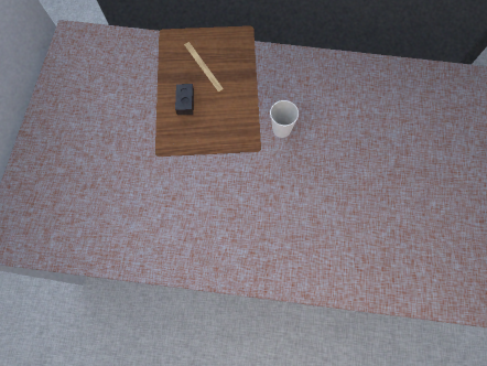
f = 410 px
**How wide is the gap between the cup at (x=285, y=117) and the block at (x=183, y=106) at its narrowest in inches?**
9.3in

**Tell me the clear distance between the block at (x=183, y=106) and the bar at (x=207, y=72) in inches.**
2.3in

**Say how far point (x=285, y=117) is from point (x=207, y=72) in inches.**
11.6in

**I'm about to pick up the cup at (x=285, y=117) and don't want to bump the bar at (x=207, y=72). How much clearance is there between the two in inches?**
7.6in

